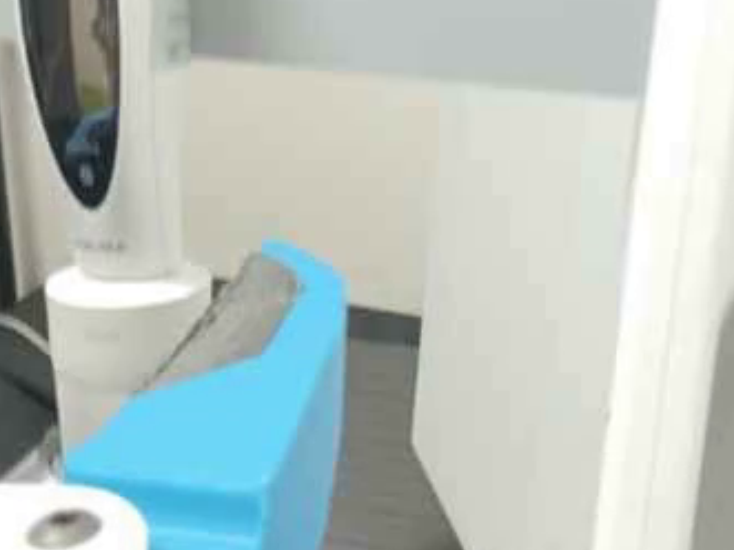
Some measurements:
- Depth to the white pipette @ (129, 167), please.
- about 22.0 centimetres
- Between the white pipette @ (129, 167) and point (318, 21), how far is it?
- about 5.5 centimetres
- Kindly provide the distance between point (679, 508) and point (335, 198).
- about 93.5 centimetres
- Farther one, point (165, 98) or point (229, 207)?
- point (229, 207)
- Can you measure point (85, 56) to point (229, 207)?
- about 97.1 centimetres
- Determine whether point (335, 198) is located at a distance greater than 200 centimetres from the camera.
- nope
